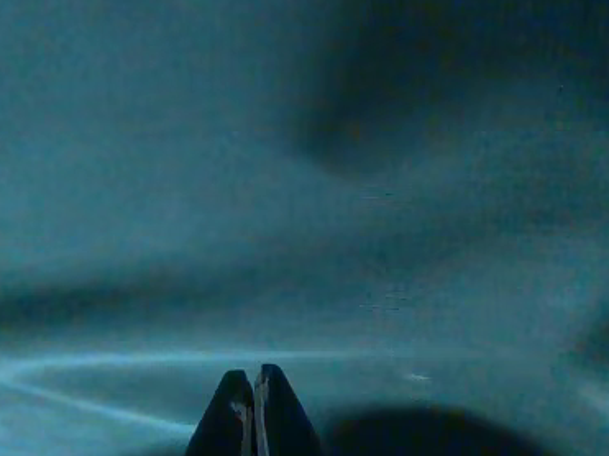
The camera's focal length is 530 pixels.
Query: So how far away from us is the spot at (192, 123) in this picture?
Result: 11.5cm
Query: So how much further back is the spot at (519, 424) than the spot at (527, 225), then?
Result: 3.8cm
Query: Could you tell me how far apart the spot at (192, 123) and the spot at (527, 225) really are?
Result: 7.3cm
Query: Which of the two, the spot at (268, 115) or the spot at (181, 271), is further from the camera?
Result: the spot at (181, 271)
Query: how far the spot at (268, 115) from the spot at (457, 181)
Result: 4.1cm
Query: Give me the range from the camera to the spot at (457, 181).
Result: 11.1cm
